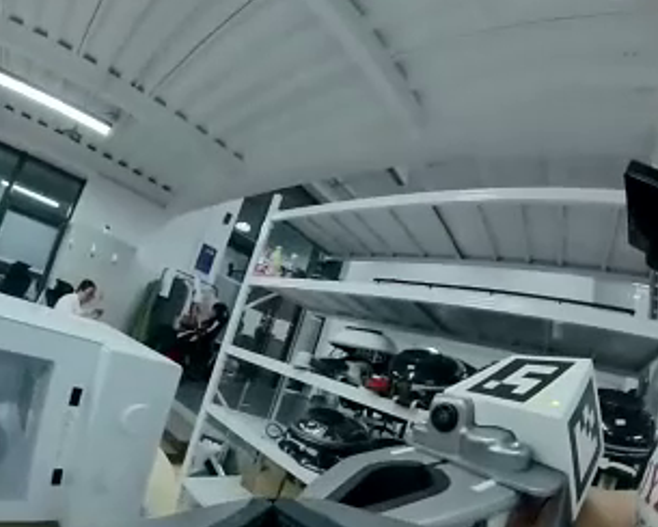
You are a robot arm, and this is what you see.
the depth at the spot at pixel [529, 130]?
1) 8.37 m 2) 2.31 m 3) 5.45 m 4) 3.55 m
2)
Which sits closer to the camera, the spot at pixel [320, 124] or the spot at pixel [395, 96], in this frame?
1) the spot at pixel [320, 124] 2) the spot at pixel [395, 96]
2)
i need the depth for the spot at pixel [341, 219]
1) 5.19 m 2) 2.06 m 3) 3.27 m
2)
Could you estimate how far the spot at pixel [89, 201] is from the camera?
1) 4.19 m 2) 7.10 m
1)
So how far away from us is the spot at pixel [326, 137] in this picture?
1) 0.33 m 2) 3.14 m 3) 0.70 m 4) 1.49 m
2)
